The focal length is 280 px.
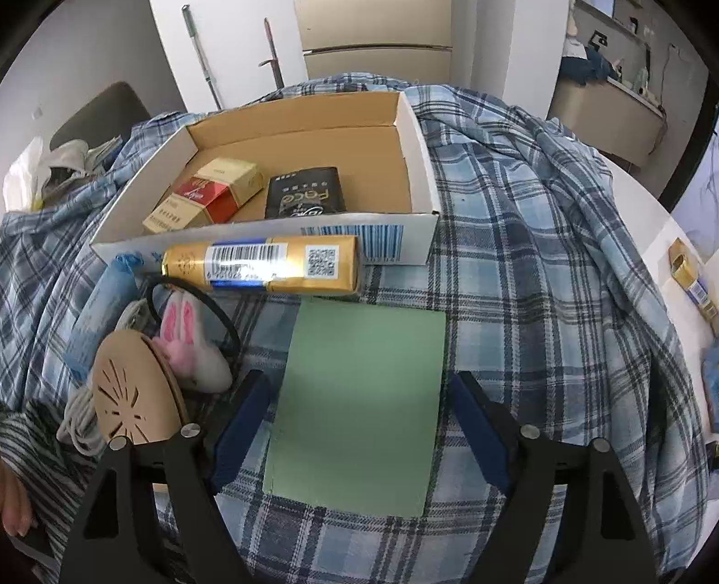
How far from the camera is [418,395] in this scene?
0.363 feet

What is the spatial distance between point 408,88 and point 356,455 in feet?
1.10

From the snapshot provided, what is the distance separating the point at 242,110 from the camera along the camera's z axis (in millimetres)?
226

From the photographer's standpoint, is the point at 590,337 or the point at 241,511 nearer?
the point at 241,511

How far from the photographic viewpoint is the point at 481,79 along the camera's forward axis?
0.99 metres

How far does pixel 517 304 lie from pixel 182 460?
16.4 centimetres

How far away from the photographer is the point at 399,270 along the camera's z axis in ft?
0.51

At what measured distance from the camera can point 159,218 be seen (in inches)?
6.38

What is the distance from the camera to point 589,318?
0.13 meters

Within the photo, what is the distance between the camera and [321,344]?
0.12m

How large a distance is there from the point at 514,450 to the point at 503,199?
0.557 feet

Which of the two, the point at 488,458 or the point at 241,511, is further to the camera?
the point at 241,511

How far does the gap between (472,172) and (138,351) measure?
24.1 cm

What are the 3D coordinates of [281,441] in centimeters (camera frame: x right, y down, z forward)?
(-3.2, 6.1, 10.0)

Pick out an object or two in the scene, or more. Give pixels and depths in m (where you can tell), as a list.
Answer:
- shallow cardboard box [418,145]: 0.157 m
- bunny hair tie [189,341]
- black pack [306,193]: 0.159 m
- tan round disc [131,389]: 0.084 m
- blue plaid cloth [517,250]: 0.152 m
- red-and-gold pack [212,191]: 0.169 m

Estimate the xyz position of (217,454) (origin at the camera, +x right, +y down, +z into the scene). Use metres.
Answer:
(-0.040, 0.045, 0.061)

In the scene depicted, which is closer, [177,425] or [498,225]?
[177,425]

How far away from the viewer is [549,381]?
107 mm
